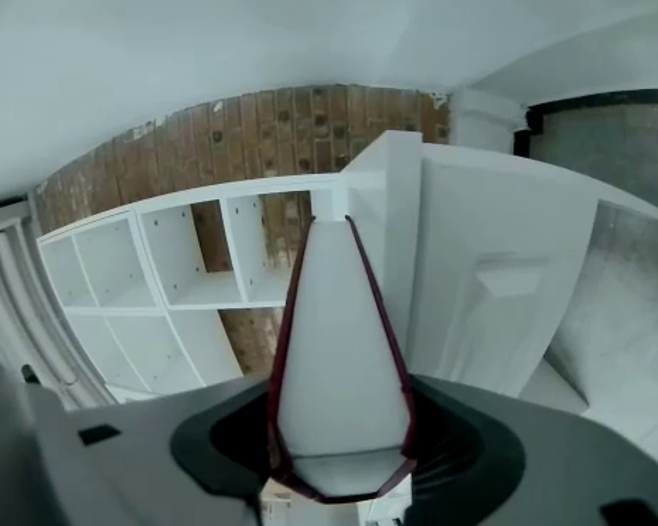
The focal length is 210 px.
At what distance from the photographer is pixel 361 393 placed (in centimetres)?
7.3

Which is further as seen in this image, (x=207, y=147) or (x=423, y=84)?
(x=207, y=147)

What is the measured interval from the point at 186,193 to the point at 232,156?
1.062 ft

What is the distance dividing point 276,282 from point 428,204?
575mm

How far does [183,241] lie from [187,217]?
0.278 feet

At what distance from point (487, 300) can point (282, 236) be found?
2.387ft

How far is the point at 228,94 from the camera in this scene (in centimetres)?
57.4

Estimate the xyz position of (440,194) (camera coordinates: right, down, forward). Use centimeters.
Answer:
(4.8, -3.0, 8.4)

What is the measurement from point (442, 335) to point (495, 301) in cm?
4.2

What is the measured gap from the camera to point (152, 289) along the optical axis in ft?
1.661

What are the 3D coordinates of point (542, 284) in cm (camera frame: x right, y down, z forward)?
(14.7, 1.4, 10.8)

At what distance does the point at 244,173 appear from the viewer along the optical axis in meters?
0.698

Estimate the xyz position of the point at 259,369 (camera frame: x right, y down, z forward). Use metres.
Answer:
(-0.363, 0.543, 1.014)

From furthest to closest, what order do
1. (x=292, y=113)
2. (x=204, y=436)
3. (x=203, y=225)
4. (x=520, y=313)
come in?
(x=203, y=225)
(x=292, y=113)
(x=520, y=313)
(x=204, y=436)

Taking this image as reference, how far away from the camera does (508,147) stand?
56.8cm

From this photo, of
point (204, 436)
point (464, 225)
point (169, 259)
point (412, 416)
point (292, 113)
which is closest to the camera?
point (204, 436)

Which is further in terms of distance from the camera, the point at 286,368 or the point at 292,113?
the point at 292,113

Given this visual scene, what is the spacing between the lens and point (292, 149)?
0.673 m

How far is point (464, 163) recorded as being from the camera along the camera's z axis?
8.0 centimetres

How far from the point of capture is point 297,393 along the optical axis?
0.074 meters

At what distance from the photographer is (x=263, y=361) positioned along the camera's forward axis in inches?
39.06

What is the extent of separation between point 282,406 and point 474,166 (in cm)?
12.8

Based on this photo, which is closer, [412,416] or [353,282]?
[412,416]
